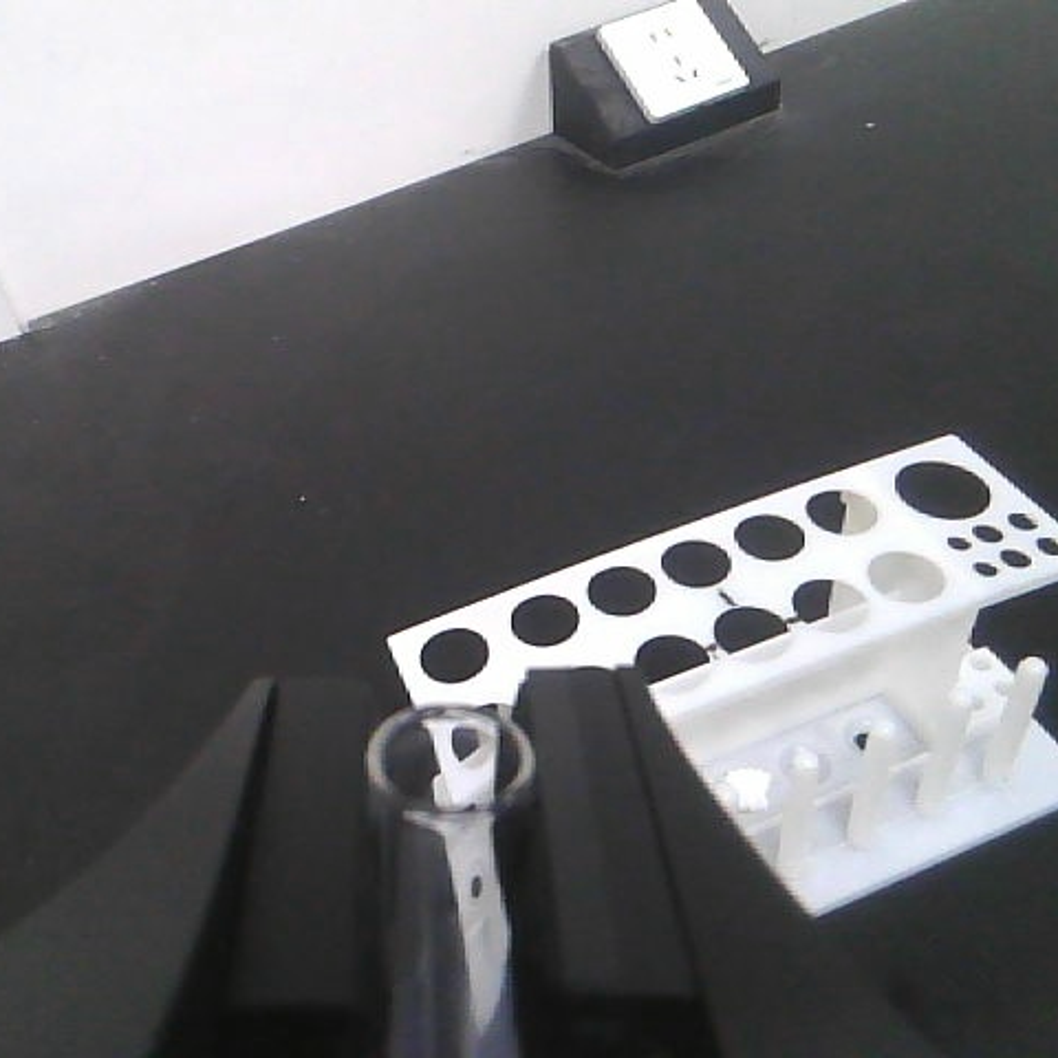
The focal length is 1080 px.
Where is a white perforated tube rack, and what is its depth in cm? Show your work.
Pixel: (752, 640)
Opposite edges: (709, 516), (851, 900)
Apparent size = √((851 − 709)² + (900 − 516)²) = 409 px
Physical size ≈ 14.0 cm
Distance = focal length × physical size ÷ apparent size = 1080 × 14.0 ÷ 409 = 37.0 cm
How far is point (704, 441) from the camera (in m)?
0.563
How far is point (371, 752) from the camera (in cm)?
10.0
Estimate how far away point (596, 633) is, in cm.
35.2
